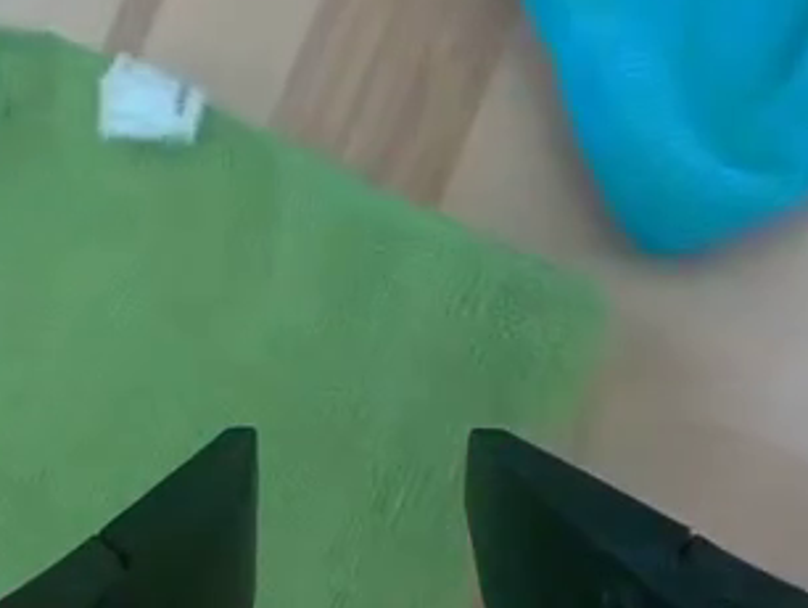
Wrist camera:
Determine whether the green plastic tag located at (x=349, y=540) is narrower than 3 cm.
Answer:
No green plastic tag in view, so I can't say.
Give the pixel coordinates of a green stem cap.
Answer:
This image doesn't seem to have a green stem cap in it.
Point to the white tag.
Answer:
(x=149, y=101)
